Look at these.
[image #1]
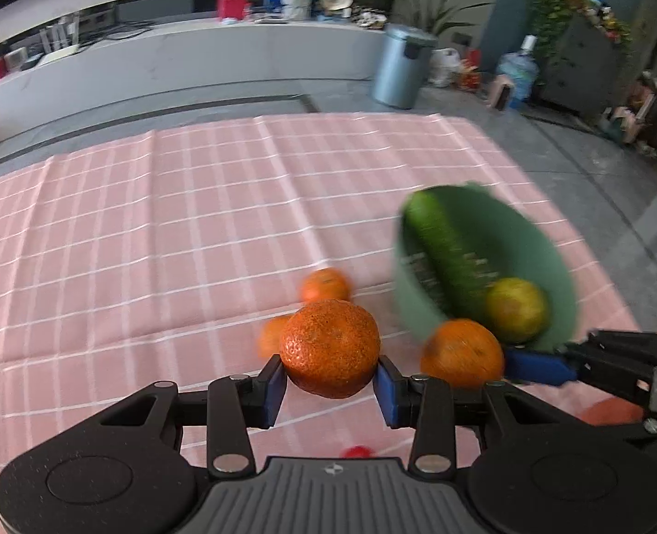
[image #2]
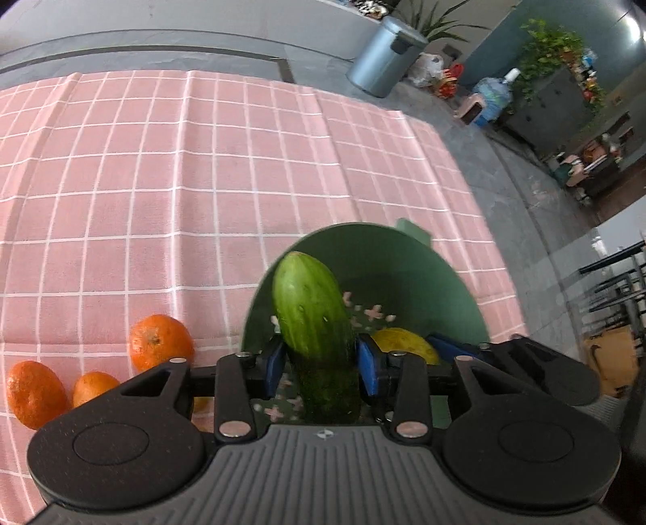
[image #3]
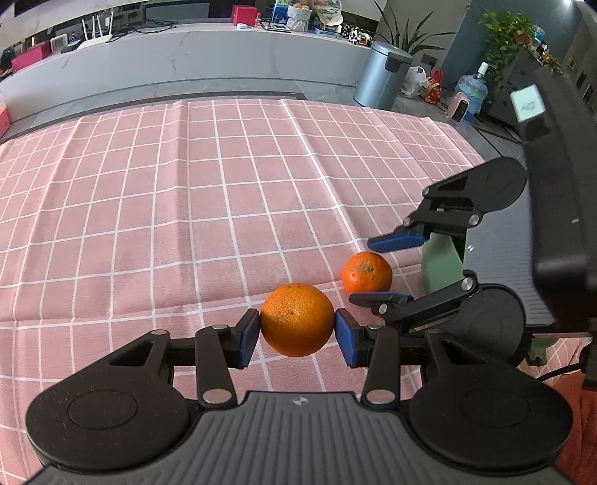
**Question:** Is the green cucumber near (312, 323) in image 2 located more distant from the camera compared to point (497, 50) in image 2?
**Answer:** no

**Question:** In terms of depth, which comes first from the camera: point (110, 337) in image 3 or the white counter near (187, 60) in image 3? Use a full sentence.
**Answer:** In the comparison between point (110, 337) in image 3 and the white counter near (187, 60) in image 3, the closer to the camera is point (110, 337) in image 3.

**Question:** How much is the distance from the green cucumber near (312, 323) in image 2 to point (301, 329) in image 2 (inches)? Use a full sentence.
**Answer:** The segment joining the green cucumber near (312, 323) in image 2 and point (301, 329) in image 2 has a length of 0.2 inches.

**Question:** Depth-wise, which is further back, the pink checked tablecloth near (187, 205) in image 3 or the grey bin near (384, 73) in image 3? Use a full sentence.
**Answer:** Comparing the pink checked tablecloth near (187, 205) in image 3 with the grey bin near (384, 73) in image 3, the object at greater depth is the grey bin.

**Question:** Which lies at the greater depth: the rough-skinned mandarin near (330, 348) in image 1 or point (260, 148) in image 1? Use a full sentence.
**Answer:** Of the rough-skinned mandarin near (330, 348) in image 1 and point (260, 148) in image 1, the one with the larger depth is point (260, 148) in image 1.

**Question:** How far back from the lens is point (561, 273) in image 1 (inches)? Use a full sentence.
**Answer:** The estimated depth of point (561, 273) in image 1 from the camera is 11.6 inches.

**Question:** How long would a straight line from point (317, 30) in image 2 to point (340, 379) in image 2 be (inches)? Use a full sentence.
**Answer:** The actual distance between point (317, 30) in image 2 and point (340, 379) in image 2 is close to 65.1 inches.

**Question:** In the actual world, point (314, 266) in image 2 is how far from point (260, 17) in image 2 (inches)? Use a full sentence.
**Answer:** Measured in 3D, the distance from point (314, 266) in image 2 to point (260, 17) in image 2 is 60.7 inches.

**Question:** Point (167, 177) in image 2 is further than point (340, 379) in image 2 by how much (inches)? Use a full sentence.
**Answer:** Measured from the camera, point (167, 177) in image 2 sits behind point (340, 379) in image 2 by 4.1 inches.

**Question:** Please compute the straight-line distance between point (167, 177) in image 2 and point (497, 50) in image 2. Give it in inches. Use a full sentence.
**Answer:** Measured in 3D, the distance from point (167, 177) in image 2 to point (497, 50) in image 2 is 101.7 inches.

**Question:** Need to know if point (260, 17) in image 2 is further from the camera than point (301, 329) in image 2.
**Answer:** yes

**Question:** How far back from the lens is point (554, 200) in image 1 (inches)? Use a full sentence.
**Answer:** Looking through the camera, point (554, 200) in image 1 is about 52.4 inches away.

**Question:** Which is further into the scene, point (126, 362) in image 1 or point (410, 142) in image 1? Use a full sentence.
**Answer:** Given point (126, 362) in image 1 and point (410, 142) in image 1, the farther one from the lens is point (410, 142) in image 1.

